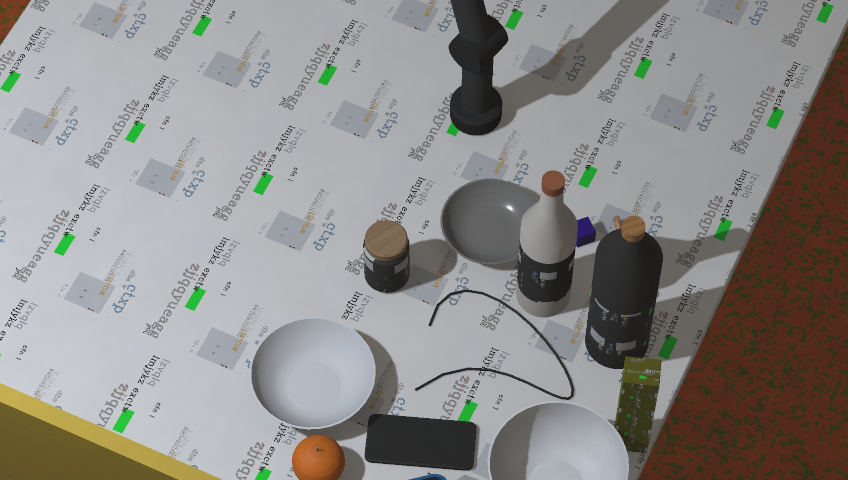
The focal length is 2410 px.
### Checking: how far is the jar near (386, 256) from the phone near (420, 442)?
~0.26 m

### What's the camera depth reading for the phone near (420, 442)?
~3.25 m

### From the camera, how far is the jar near (386, 256)?
~3.29 m

### The bottle near (623, 294) — depth?
~3.13 m

### The point at (63, 122) to the point at (473, 127), how far?
~0.60 m

### How much distance separates the camera from the point at (637, 432)?
~3.20 m

